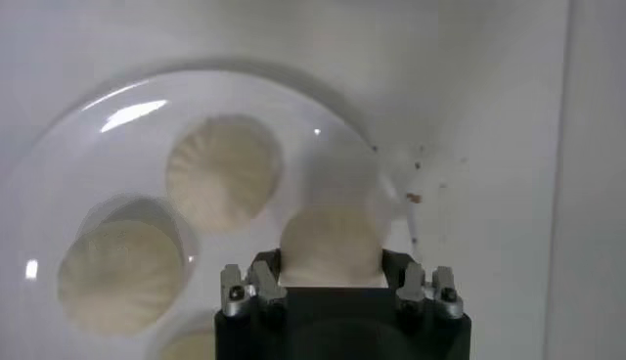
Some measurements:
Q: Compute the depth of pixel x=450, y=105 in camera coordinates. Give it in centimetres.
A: Estimated at 31.9cm.
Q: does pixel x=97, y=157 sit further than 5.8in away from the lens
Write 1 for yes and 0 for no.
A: 1
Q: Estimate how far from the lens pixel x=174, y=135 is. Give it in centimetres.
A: About 26.2cm from the camera.
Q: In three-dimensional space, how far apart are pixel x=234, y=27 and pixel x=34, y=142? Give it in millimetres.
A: About 188mm.
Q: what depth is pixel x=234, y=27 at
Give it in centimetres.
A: About 28.4cm from the camera.
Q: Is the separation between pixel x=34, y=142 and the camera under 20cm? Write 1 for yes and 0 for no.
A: 0
